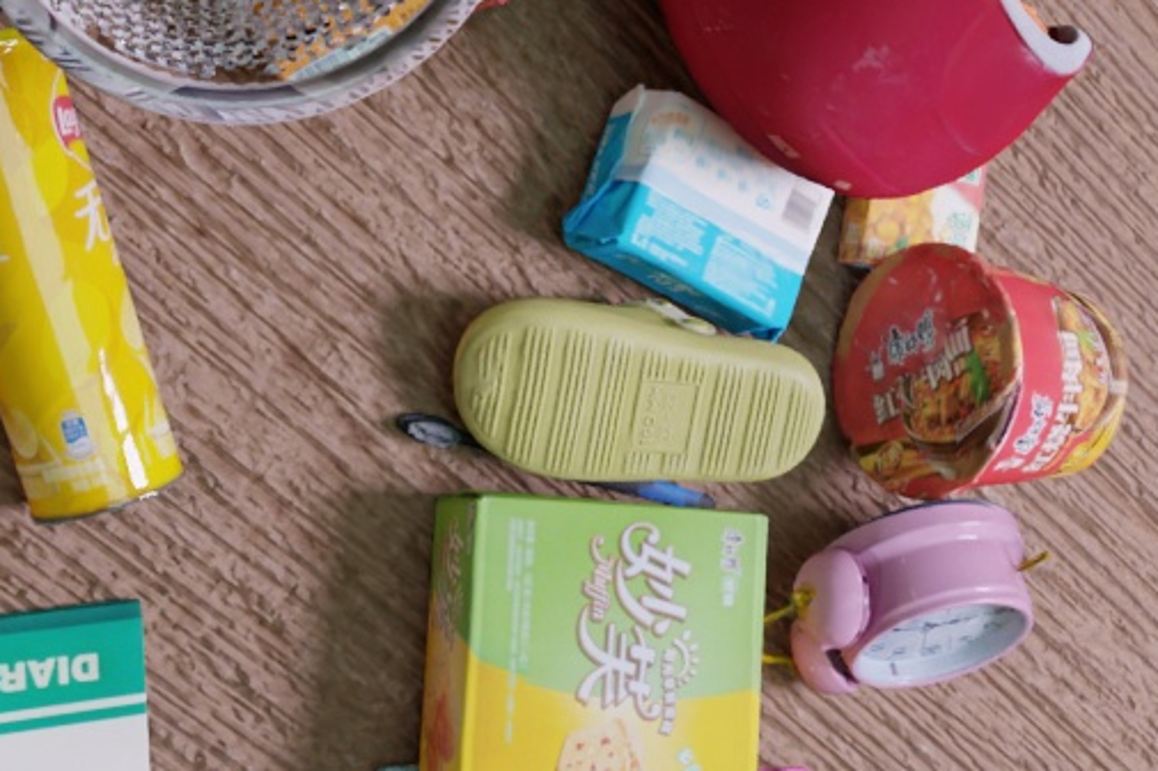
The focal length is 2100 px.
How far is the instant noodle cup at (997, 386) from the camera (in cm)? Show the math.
Edges: (830, 369), (1127, 369)
True size: about 16.2 cm
Size in the image = 1127 - 830 = 297 px
Depth = focal length * true size / size in the image = 2100 * 16.2 / 297 = 114.5 cm
